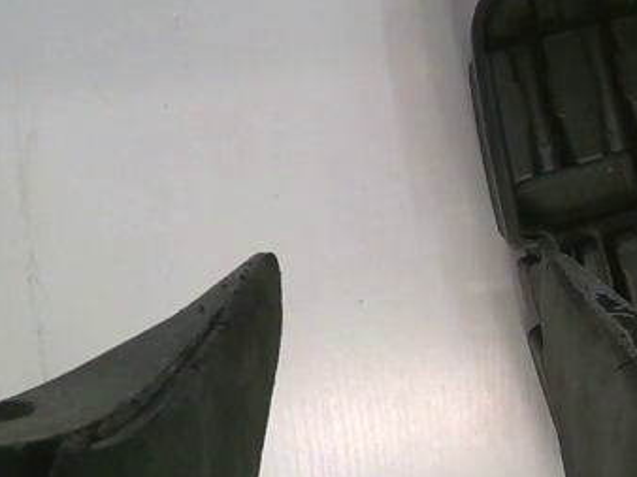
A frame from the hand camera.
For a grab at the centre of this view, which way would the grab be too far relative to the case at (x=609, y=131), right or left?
Left
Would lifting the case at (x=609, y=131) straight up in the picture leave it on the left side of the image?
No
